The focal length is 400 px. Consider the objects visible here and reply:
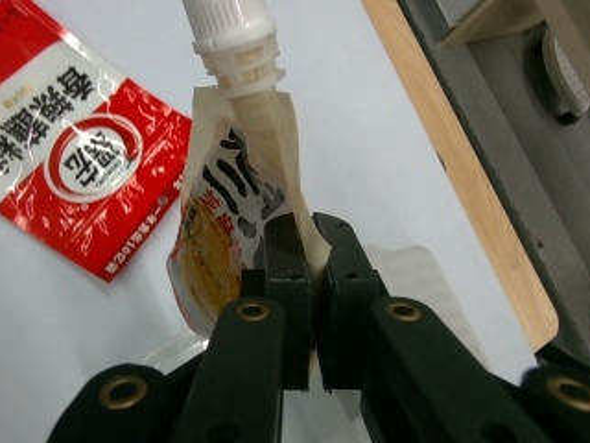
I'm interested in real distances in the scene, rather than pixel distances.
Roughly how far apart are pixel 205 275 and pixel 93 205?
0.614 ft

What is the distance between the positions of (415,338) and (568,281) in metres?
1.676

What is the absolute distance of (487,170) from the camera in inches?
56.81

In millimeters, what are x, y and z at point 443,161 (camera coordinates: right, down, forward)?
(183, -74, 508)

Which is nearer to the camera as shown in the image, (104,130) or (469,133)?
(104,130)

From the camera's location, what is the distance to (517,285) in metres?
0.503

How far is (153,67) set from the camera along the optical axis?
36.2 centimetres

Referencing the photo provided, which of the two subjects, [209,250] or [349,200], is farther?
[349,200]

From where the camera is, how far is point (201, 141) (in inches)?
4.59

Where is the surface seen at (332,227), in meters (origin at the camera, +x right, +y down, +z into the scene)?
(0.009, 0.002, 0.103)

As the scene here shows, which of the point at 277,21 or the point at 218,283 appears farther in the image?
the point at 277,21

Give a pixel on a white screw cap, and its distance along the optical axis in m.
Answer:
(235,35), 0.075 m

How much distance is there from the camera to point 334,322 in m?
0.078

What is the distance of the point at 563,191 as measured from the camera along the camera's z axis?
1578 mm

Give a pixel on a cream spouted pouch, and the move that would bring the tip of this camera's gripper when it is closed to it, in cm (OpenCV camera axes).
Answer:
[240, 213], offset (-1.8, -0.9, 0.9)

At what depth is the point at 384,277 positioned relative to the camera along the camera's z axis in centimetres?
35.0

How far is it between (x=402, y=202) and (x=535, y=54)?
69.29 inches

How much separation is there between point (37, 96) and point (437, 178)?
16.02 inches

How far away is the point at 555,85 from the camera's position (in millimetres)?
1652
